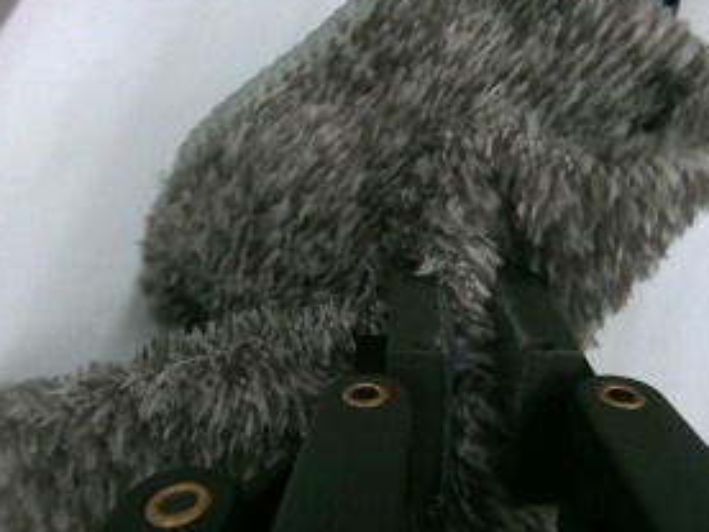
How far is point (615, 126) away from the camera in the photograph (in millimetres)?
94

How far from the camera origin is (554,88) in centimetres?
9.7

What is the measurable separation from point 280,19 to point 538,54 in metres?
0.11

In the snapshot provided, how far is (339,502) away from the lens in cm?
5.4

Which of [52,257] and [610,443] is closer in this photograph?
[610,443]

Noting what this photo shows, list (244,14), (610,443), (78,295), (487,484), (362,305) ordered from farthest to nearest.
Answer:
(244,14), (78,295), (362,305), (487,484), (610,443)

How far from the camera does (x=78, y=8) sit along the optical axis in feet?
0.59

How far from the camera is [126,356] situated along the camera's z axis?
0.484 feet

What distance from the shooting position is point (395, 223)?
0.10 meters

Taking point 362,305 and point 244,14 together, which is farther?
point 244,14

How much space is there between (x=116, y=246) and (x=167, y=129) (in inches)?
1.51

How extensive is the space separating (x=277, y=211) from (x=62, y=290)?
77mm

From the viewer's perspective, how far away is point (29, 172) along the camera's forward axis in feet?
0.53

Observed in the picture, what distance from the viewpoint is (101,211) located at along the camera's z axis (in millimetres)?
160

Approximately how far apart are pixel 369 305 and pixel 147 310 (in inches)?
2.93

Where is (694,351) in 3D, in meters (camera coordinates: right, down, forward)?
(0.103, 0.026, 0.158)

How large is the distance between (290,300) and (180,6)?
121 mm

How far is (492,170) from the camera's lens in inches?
3.71

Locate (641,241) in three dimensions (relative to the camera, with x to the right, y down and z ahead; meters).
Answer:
(0.048, -0.004, 0.089)

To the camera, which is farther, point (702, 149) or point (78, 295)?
point (78, 295)

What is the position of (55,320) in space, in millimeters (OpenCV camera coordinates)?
(-76, 14, 149)

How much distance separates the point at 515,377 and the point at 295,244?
5.1 centimetres

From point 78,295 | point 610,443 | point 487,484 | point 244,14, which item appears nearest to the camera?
point 610,443
